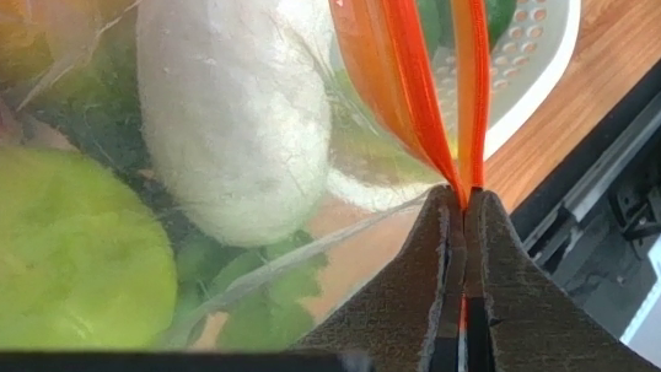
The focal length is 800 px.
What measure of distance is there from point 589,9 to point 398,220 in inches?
20.34

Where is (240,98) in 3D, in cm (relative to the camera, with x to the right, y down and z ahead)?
(-1.6, -1.6, 14.7)

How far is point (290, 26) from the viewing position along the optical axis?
0.464ft

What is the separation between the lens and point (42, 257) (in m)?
0.18

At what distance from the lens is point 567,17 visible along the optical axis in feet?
1.45

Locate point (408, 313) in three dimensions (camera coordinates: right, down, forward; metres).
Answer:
(0.009, 0.014, 0.090)

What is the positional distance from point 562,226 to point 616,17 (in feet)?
0.62

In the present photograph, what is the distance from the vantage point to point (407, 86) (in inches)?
5.07

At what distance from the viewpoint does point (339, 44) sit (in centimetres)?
13.8

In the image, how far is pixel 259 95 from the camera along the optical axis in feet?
0.48

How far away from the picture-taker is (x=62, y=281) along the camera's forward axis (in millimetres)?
180

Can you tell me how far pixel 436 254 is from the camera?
11.0 centimetres

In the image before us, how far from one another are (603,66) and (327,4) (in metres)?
0.53

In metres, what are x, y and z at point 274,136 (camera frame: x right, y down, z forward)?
(-0.010, -0.009, 0.149)

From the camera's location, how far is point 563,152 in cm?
58.2
